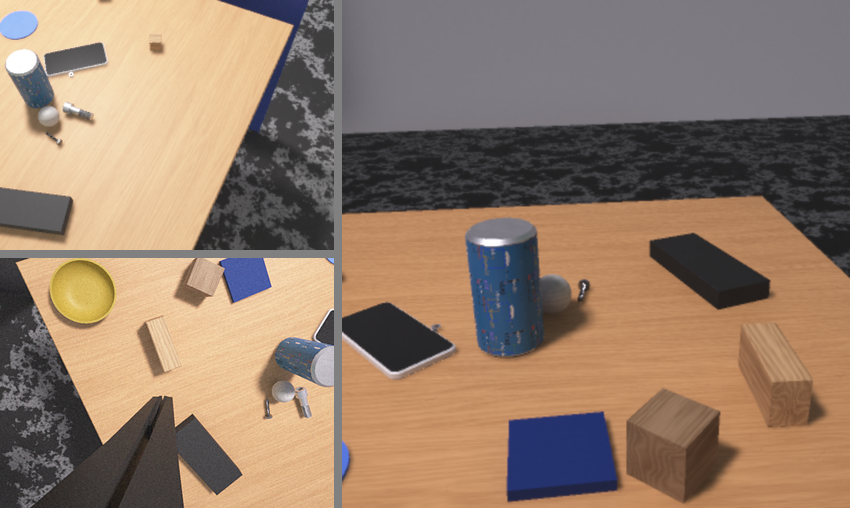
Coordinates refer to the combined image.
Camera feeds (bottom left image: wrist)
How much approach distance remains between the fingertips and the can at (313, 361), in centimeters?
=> 23.7 cm more.
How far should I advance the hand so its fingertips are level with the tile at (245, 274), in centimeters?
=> 33.6 cm forward.
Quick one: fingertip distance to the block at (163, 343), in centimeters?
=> About 26.6 cm straight-line.
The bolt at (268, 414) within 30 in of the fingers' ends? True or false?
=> True.
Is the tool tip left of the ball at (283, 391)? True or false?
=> True.
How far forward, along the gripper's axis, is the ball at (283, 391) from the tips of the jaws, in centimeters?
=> About 31.0 cm.
